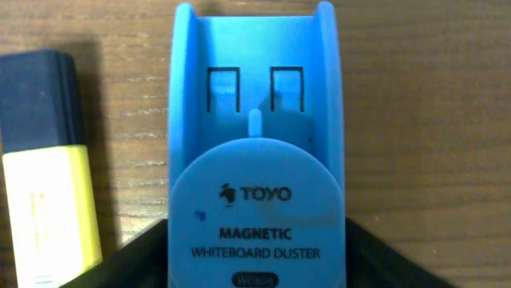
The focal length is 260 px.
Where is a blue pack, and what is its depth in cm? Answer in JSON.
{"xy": [256, 124], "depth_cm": 7.9}
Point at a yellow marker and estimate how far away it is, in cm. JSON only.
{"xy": [52, 211], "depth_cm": 8.3}
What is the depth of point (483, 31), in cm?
10.0
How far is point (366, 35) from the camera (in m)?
0.101
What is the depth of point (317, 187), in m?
0.070
